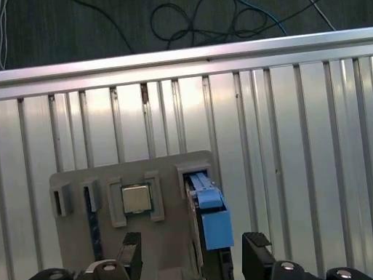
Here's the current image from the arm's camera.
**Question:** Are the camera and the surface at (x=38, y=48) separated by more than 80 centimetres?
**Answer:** Yes

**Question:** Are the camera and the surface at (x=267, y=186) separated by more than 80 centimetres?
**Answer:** No

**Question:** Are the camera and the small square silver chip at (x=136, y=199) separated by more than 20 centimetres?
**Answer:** Yes

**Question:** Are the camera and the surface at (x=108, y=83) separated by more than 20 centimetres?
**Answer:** Yes

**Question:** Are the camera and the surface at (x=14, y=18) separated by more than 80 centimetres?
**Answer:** Yes

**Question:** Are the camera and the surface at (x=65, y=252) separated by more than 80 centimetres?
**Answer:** No

